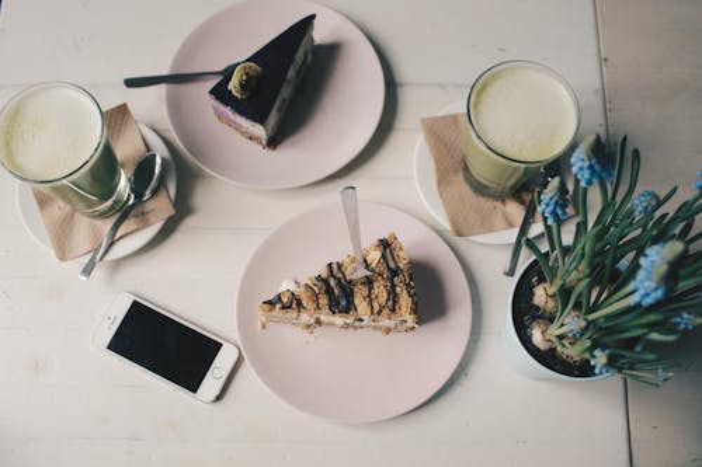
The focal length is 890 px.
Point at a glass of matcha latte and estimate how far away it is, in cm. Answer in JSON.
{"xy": [517, 125], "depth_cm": 78.5}
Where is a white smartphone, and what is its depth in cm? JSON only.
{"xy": [166, 347], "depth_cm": 78.9}
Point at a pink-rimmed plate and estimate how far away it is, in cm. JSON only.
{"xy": [354, 354], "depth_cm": 79.0}
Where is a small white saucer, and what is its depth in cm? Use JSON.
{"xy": [121, 243], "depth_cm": 80.3}
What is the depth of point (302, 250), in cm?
81.0
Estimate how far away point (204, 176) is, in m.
0.842
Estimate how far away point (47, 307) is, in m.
0.803
